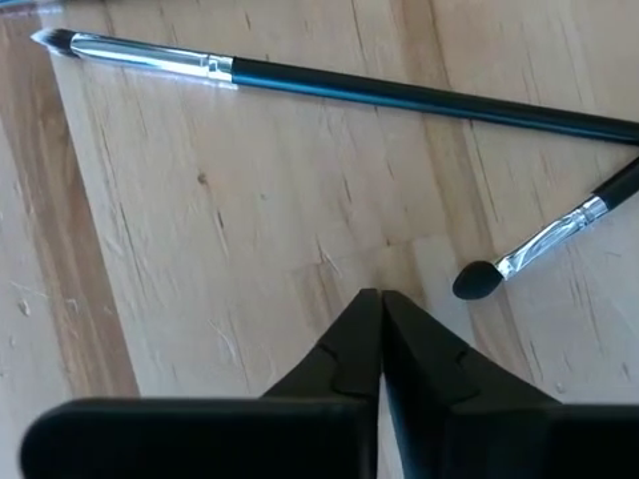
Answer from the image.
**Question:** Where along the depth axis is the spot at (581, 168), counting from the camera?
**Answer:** Approx. 10.4 centimetres.

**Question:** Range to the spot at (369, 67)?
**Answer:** Approx. 10.7 centimetres.

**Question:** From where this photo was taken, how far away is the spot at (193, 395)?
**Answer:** Approx. 11.3 centimetres.

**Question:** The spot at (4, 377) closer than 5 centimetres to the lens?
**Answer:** No.

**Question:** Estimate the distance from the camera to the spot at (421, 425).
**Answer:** Approx. 6.7 centimetres.

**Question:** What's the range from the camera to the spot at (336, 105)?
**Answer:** Approx. 10.8 centimetres.

